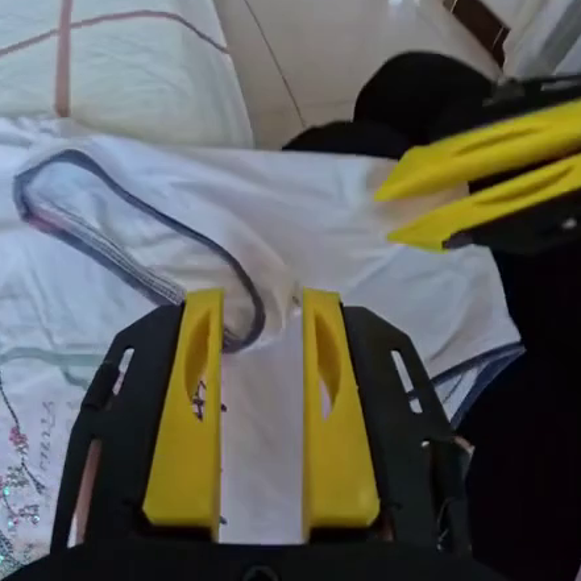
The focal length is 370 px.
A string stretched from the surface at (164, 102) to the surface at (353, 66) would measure 1333 mm.
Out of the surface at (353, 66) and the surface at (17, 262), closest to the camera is the surface at (17, 262).
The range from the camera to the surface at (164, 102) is 295 mm.
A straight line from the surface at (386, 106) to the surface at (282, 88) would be 1037 mm long.
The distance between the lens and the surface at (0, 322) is 200 mm.
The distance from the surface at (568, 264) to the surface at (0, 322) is 480 mm.
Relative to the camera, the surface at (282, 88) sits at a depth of 1255 mm.
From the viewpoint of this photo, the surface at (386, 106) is 378 mm away.
